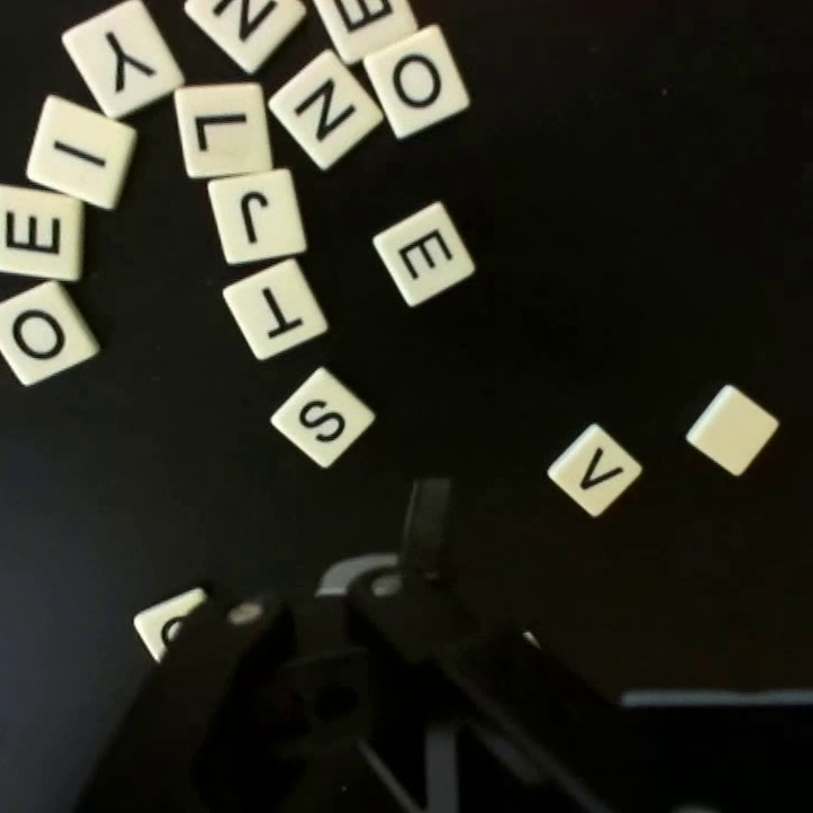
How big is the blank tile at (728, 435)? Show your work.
Actual size ≈ 2.0 cm
Edges: (710, 460), (755, 401)
Apparent size = √((755 − 710)² + (460 − 401)²) = 74 px
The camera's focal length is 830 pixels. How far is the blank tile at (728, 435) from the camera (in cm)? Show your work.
Depth = focal length × actual size ÷ apparent size = 830 × 2.0 ÷ 74 = 22.4 cm
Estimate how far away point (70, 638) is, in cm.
21.6
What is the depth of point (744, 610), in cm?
24.4
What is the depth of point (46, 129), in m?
0.18
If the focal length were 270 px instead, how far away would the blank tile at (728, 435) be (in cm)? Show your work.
Depth = focal length × actual size ÷ apparent size = 270 × 2.0 ÷ 74 = 7.3 cm
